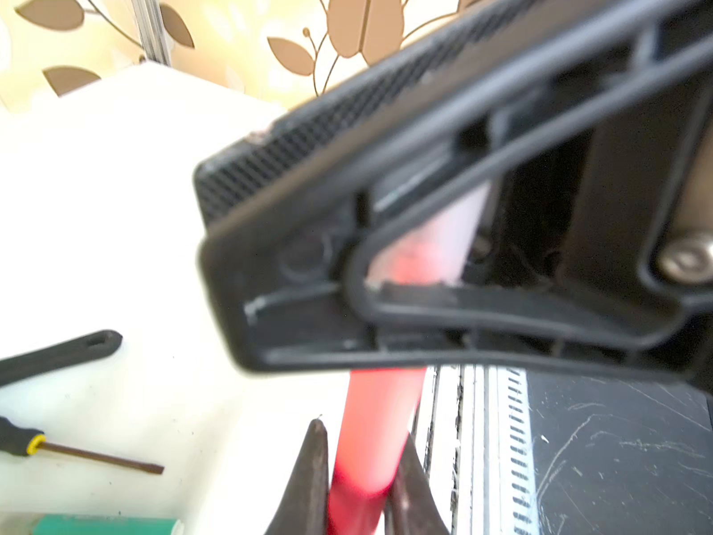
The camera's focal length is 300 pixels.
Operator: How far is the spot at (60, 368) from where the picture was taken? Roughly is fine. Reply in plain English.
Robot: 276 mm.
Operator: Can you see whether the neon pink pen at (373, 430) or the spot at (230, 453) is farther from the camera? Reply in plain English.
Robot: It would be the spot at (230, 453).
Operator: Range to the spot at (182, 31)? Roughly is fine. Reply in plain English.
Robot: 658 mm.
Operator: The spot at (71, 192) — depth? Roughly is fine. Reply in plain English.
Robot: Around 411 mm.
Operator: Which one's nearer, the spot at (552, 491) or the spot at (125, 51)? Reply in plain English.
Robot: It's the spot at (552, 491).
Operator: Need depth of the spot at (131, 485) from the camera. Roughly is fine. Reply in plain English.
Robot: Looks like 245 mm.
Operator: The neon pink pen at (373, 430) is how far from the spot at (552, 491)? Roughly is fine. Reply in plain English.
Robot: That's roughly 353 mm.
